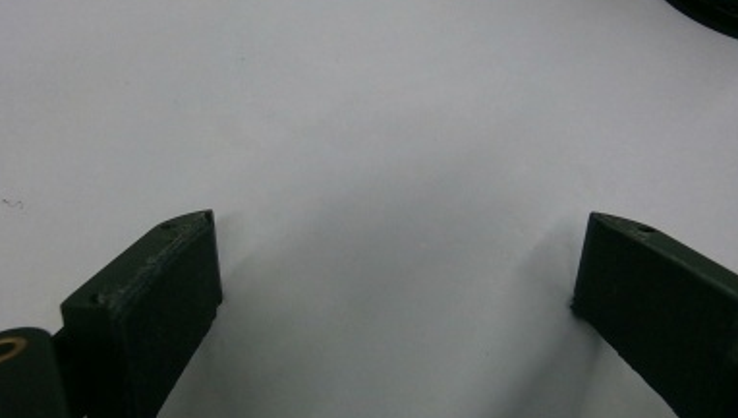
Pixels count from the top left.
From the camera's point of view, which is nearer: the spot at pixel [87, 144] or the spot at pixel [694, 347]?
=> spot at pixel [694, 347]
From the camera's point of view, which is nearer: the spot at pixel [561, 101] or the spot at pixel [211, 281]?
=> spot at pixel [211, 281]
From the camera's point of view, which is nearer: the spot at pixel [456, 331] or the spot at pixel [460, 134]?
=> spot at pixel [456, 331]
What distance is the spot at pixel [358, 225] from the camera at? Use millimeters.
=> 112
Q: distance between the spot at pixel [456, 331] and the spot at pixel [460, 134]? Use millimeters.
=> 57
